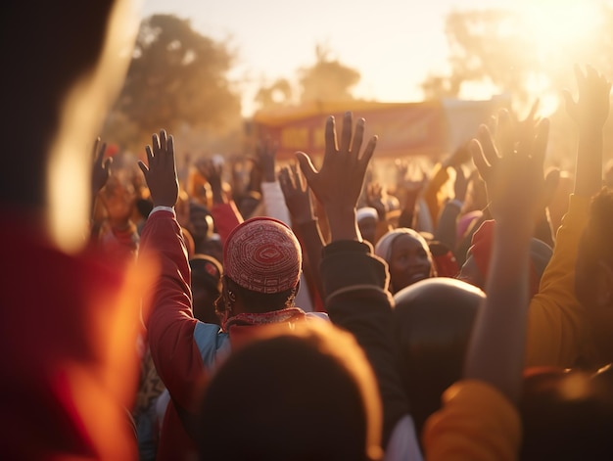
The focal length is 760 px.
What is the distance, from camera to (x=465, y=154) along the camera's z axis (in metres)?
6.57

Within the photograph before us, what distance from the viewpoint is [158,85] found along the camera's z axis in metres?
53.9

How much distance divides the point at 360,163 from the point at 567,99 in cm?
126

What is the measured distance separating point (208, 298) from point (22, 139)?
135 inches

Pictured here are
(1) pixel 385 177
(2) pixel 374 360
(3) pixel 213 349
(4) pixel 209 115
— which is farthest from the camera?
(4) pixel 209 115

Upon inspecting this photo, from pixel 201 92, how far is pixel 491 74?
25.1 meters

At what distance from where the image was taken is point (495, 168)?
224 centimetres

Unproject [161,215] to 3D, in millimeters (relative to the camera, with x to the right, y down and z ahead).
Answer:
(-564, -57, 2945)

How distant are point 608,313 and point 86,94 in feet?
4.87

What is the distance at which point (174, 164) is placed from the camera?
3.14 metres

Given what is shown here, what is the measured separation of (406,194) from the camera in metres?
6.80

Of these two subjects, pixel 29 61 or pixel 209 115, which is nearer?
pixel 29 61

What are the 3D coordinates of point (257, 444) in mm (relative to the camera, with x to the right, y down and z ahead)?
(-88, 380, 1346)

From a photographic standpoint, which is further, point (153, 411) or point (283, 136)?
point (283, 136)

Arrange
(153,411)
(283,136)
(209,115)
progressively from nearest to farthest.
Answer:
(153,411)
(283,136)
(209,115)

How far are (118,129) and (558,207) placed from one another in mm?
51496

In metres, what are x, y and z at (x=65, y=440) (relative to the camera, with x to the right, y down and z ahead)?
(-0.45, 0.39, 1.42)

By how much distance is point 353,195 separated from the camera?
2090 mm

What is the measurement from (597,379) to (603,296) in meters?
0.36

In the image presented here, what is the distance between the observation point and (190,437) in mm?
2756

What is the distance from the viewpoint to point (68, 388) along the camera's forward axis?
4.60ft

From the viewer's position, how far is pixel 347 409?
140 centimetres

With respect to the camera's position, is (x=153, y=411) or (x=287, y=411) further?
(x=153, y=411)
